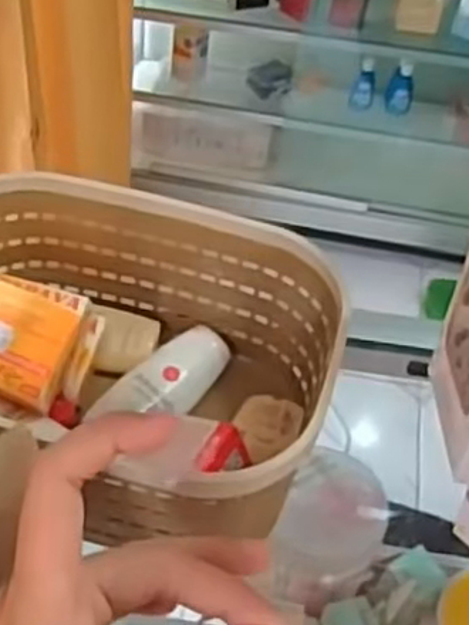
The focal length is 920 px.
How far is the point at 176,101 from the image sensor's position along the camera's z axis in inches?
77.58

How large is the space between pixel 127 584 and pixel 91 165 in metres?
1.30

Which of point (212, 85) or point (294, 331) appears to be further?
point (212, 85)

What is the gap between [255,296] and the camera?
1.664ft

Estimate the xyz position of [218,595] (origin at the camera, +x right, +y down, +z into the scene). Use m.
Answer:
(-0.005, 0.095, 0.303)

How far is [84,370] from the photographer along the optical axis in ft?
1.60

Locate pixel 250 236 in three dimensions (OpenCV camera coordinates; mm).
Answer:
(8, -38, 478)

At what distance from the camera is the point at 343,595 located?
613 mm

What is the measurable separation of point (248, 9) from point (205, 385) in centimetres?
143.6

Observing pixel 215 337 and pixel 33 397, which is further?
pixel 215 337

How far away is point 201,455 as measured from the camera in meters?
0.44

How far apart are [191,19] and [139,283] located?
145.5 cm

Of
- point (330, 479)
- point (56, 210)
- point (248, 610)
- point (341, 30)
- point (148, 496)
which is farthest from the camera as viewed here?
point (341, 30)

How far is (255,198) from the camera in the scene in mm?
2029

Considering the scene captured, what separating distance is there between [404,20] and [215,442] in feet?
5.07

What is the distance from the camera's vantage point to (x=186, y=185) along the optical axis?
2.02 metres

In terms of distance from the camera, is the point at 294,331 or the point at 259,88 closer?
the point at 294,331

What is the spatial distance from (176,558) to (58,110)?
1219 millimetres

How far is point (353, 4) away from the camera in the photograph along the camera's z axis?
5.777 feet

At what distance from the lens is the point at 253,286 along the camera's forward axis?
50.1 centimetres

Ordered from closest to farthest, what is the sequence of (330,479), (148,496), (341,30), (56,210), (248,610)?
(248,610)
(148,496)
(56,210)
(330,479)
(341,30)

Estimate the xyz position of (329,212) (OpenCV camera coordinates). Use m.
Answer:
(0.198, -0.211, 2.020)

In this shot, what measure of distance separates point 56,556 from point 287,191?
1787 millimetres
